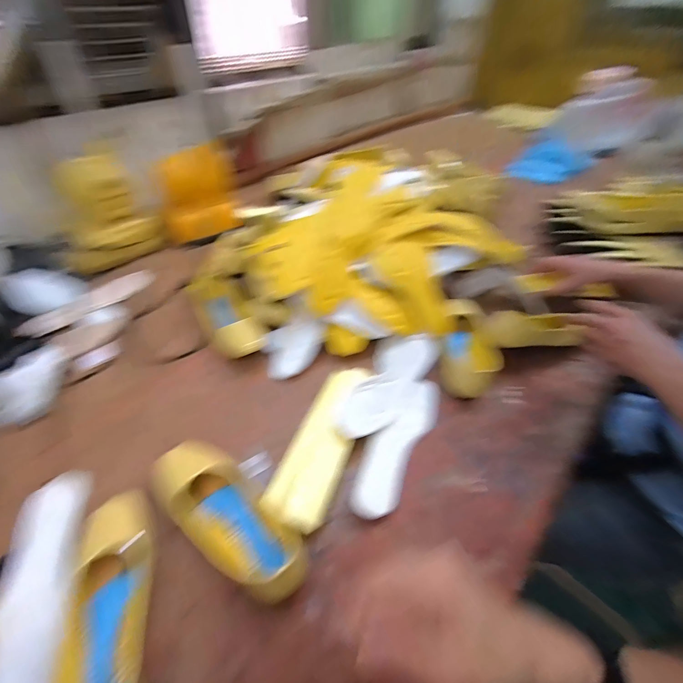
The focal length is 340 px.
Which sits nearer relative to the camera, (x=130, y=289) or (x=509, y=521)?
(x=509, y=521)

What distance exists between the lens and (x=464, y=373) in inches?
23.37

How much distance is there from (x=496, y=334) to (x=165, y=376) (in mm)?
578

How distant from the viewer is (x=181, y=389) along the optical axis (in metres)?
0.553

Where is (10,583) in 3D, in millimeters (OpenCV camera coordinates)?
(-365, 268, 375)

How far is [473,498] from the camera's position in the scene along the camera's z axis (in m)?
0.480

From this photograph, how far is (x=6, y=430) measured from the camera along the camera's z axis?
503 mm

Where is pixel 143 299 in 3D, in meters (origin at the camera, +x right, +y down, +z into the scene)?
(-0.421, -0.089, 0.723)

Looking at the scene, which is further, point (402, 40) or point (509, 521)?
point (402, 40)

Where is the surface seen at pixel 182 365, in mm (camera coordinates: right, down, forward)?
(-273, 42, 584)

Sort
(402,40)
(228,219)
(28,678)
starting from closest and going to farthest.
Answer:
(28,678), (228,219), (402,40)

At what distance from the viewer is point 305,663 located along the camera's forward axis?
361 mm

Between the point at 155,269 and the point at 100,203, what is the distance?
0.185 meters

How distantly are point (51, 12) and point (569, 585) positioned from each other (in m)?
1.629

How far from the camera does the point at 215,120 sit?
3.303ft

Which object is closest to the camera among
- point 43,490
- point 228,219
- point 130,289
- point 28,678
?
point 28,678

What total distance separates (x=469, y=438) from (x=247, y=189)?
3.765 feet

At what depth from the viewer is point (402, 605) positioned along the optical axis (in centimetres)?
24.1

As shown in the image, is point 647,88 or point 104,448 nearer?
point 104,448

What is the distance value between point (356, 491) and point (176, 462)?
24.5 centimetres

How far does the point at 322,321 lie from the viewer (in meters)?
0.631

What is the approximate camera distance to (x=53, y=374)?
576mm

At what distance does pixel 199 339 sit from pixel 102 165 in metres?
0.463
